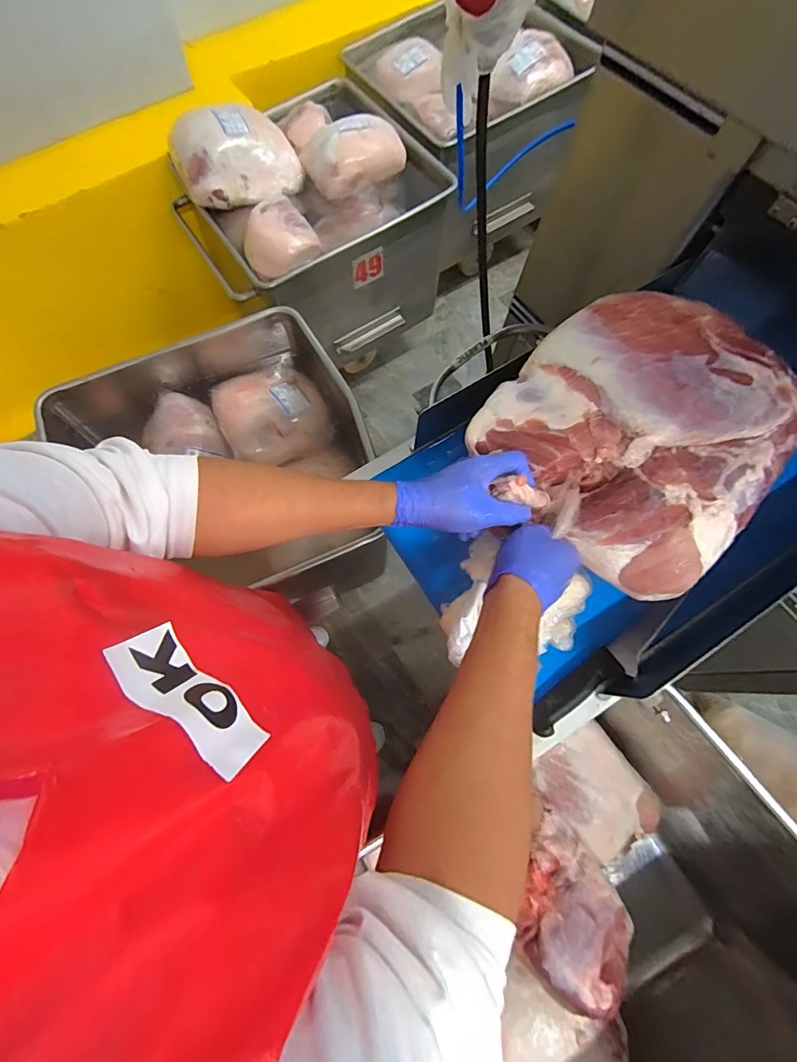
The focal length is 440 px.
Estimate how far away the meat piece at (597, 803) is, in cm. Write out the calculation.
Endpoints: (547, 750), (627, 850)
Actual size ~ 28.3 cm
Apparent size = sqrt((627 - 547)**2 + (850 - 750)**2) = 128 px
Distance from the camera = focal length * actual size / apparent size = 440 * 28.3 / 128 = 97.3 cm
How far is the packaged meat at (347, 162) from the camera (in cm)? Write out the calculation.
Endpoints: (306, 174), (399, 135)
Actual size ~ 29.6 cm
Apparent size = sqrt((399 - 306)**2 + (174 - 135)**2) = 101 px
Distance from the camera = focal length * actual size / apparent size = 440 * 29.6 / 101 = 129.0 cm
